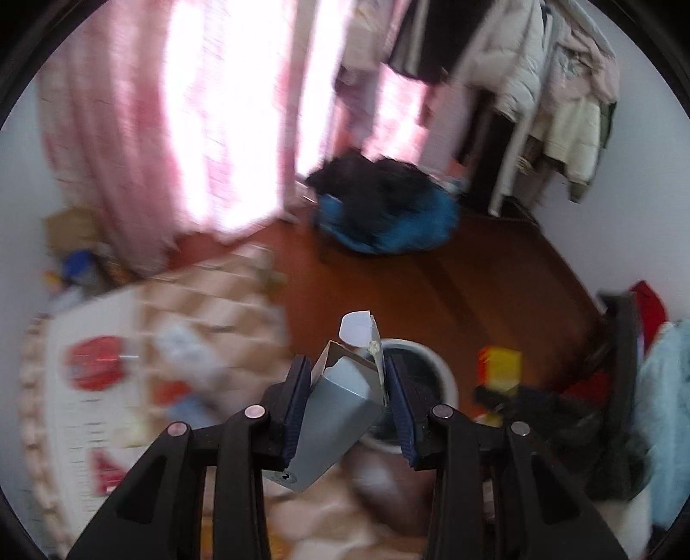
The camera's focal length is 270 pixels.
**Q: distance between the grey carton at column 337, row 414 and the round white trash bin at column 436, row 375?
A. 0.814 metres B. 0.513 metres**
B. 0.513 metres

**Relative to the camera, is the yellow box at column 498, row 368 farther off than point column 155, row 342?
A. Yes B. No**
B. No

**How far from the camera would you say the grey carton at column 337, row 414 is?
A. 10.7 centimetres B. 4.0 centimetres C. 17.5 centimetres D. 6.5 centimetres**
A. 10.7 centimetres

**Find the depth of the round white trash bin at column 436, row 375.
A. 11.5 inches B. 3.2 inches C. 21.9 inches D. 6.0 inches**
C. 21.9 inches

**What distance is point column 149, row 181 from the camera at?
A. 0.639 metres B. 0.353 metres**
A. 0.639 metres

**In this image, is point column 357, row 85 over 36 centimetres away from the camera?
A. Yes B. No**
A. Yes

